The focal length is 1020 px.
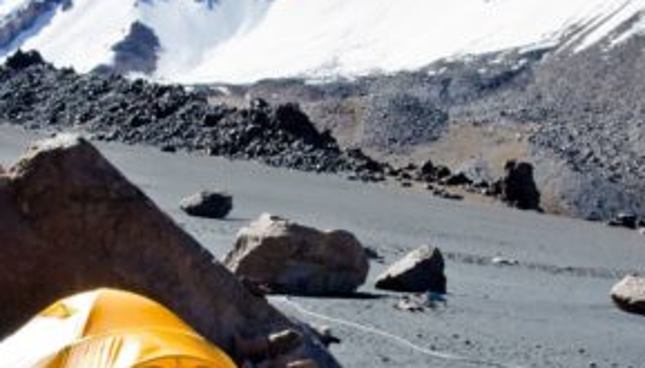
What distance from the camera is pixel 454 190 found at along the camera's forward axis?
3542cm

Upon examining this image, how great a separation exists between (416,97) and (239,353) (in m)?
54.0

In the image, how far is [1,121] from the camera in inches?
1759

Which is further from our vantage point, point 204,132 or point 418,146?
point 418,146

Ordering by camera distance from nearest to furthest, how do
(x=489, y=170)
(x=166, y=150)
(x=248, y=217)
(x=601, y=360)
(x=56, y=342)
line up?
1. (x=56, y=342)
2. (x=601, y=360)
3. (x=248, y=217)
4. (x=166, y=150)
5. (x=489, y=170)

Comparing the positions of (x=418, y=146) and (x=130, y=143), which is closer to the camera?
(x=130, y=143)

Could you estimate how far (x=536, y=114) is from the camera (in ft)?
197

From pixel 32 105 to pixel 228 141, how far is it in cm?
1272

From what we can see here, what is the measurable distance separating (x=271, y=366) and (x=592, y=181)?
116ft

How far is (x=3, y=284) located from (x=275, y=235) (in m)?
6.82

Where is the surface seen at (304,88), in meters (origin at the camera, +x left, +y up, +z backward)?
(1.42, 7.12, -76.18)

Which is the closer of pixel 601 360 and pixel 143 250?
pixel 143 250

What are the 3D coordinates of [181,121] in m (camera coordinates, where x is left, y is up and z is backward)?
(5.56, 2.46, -39.86)

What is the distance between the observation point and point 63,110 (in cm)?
4490

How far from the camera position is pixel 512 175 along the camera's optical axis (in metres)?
35.4

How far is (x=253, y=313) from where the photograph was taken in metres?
10.2

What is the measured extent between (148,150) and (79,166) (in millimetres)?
26758

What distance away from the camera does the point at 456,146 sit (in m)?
53.4

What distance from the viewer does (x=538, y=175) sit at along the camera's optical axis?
146 ft

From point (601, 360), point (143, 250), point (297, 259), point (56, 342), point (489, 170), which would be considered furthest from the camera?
point (489, 170)

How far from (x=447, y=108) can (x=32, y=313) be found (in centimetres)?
5760

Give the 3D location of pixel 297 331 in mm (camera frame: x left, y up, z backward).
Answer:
(256, -1481, -10219)

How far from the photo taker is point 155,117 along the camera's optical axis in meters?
40.6
